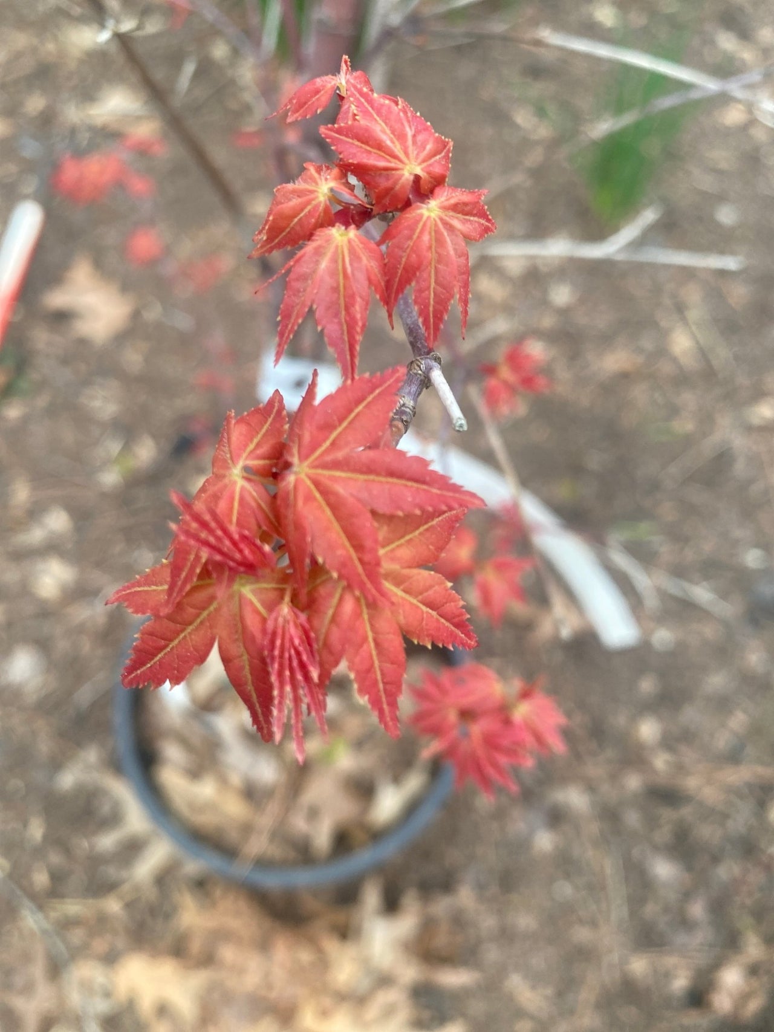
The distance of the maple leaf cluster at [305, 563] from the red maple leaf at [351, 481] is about 2.2 cm.
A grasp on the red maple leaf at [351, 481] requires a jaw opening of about 4.7 cm.
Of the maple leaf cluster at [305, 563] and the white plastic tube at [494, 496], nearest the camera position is the maple leaf cluster.
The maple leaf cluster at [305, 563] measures 7.5 cm across.
